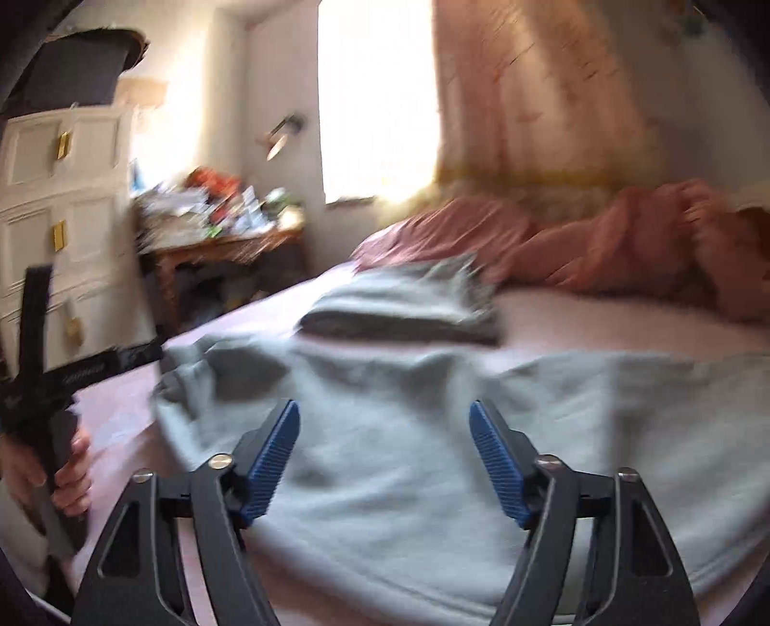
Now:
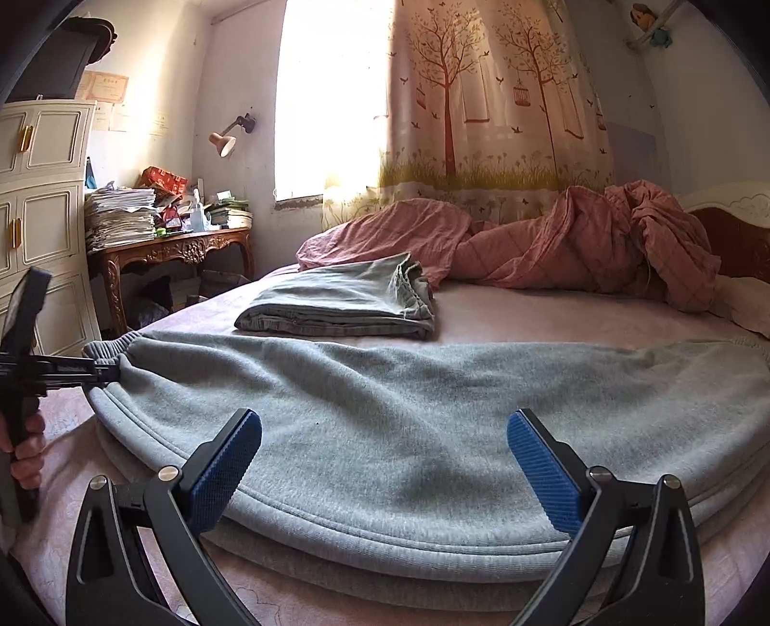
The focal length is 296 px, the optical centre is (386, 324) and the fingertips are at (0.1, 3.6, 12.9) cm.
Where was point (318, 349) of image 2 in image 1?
[378, 355]
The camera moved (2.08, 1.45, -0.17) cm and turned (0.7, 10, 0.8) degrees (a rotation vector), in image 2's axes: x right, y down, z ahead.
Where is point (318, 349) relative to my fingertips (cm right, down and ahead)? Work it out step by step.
Match in image 1: (378, 355)
Lens distortion: too large to triangulate
Estimated depth: about 29.5 cm
Right of the camera: about -6.9 cm
Down from the camera: about 2.6 cm
From the fingertips = (right, down, depth) - fingertips = (-6.9, 2.6, 29.5) - (0.1, 3.6, 12.9) = (-7.0, -1.0, 16.6) cm
If I closed now, would that point be between the fingertips? no
